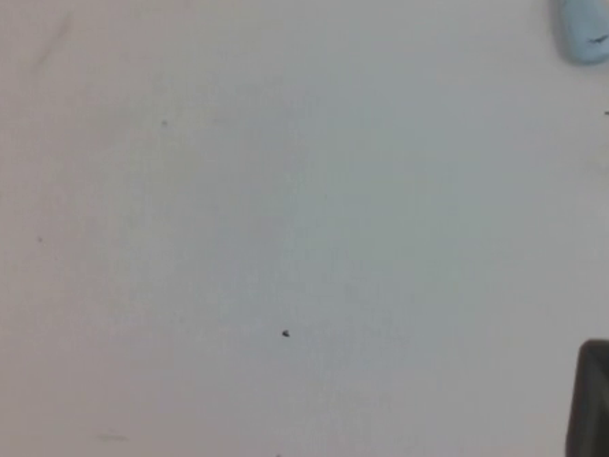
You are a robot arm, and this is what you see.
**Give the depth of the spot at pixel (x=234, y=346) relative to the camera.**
It's about 309 millimetres away.

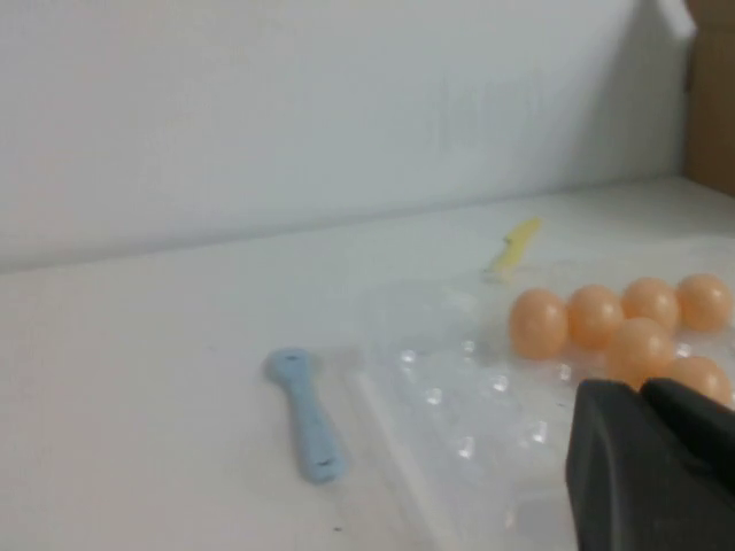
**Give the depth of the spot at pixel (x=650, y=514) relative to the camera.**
It's about 71 millimetres away.

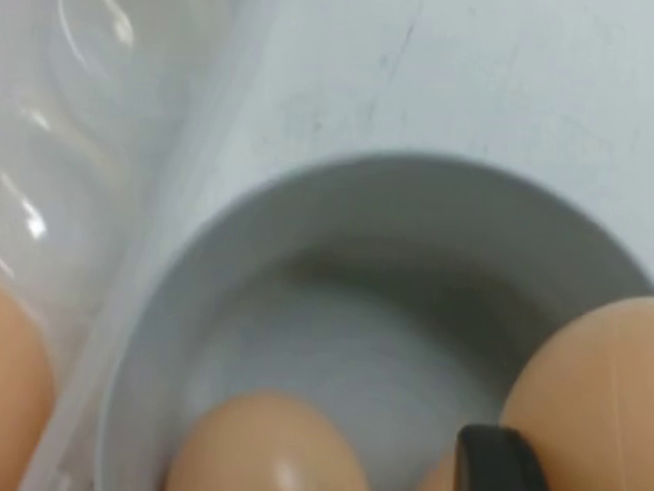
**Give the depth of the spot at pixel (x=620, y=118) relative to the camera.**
It's about 263 millimetres away.

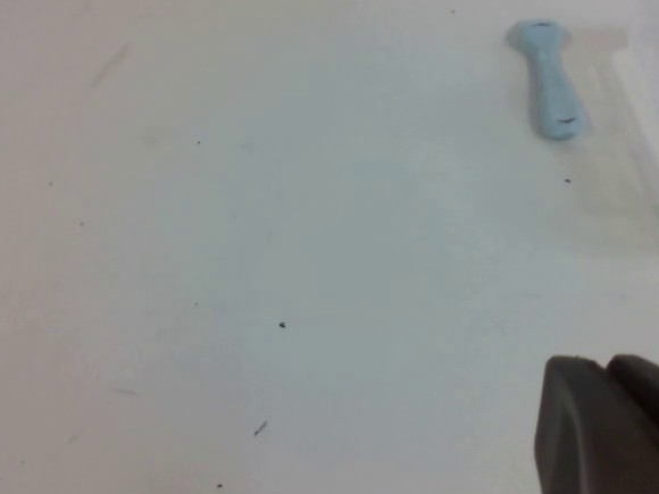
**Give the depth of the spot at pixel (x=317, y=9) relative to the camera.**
It's about 524 millimetres away.

